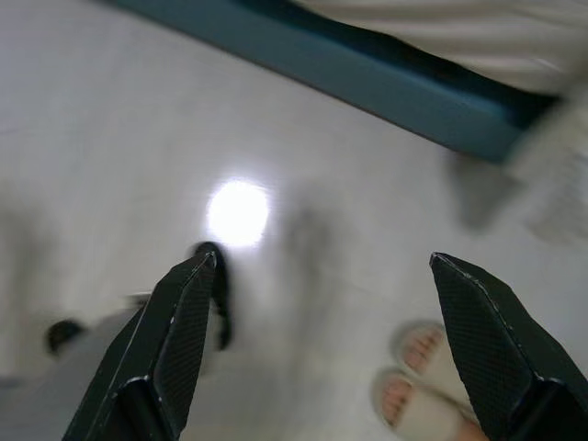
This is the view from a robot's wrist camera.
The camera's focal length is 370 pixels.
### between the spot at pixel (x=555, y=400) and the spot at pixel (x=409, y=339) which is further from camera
The spot at pixel (x=409, y=339).

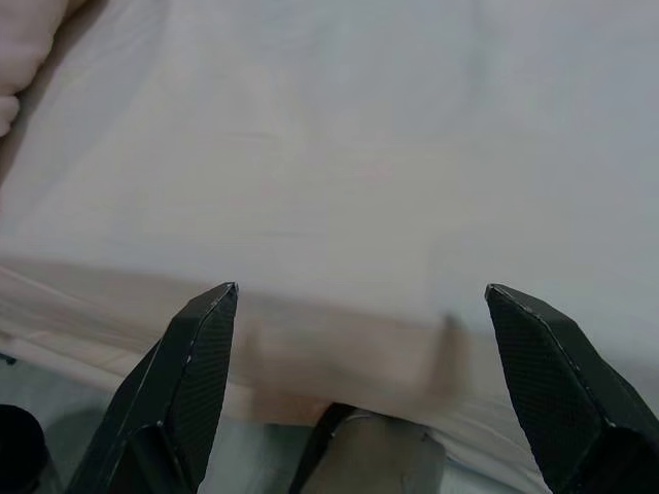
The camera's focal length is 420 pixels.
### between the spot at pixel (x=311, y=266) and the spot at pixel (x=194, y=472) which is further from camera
The spot at pixel (x=311, y=266).

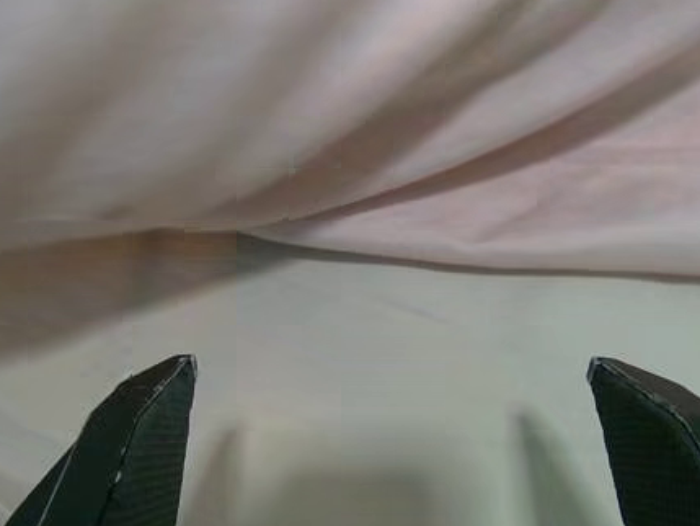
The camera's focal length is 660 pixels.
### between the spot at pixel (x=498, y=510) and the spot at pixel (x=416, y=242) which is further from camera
The spot at pixel (x=416, y=242).

